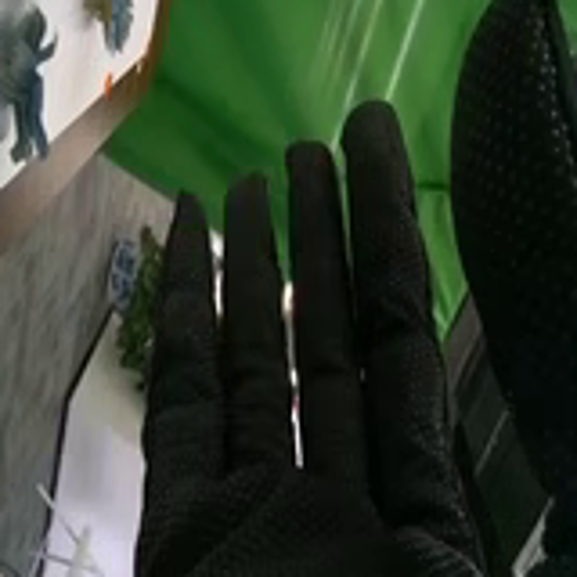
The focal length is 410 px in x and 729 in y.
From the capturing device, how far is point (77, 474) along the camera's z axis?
8.419 ft

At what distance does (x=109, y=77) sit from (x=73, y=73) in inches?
2.73

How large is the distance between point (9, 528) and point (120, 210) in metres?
1.370

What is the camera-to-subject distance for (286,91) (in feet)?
4.474

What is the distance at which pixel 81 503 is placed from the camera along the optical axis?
102.76 inches

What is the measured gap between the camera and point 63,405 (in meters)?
2.468

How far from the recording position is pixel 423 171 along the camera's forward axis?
1.371 metres

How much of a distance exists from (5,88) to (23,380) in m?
2.050

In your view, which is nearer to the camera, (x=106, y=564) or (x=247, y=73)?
(x=247, y=73)

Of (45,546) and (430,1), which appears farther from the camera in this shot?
(45,546)

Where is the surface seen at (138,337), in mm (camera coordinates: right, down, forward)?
(-1022, 187, 2783)

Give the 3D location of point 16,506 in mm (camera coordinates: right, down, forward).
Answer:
(-1379, 622, 2056)

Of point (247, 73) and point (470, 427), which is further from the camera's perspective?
point (470, 427)

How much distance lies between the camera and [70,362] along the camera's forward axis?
2464 mm

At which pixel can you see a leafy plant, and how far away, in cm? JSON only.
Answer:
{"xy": [142, 311], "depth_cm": 282.4}

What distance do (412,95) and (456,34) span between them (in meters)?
0.164

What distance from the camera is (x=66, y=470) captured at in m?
2.560

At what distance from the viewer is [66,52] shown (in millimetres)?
263
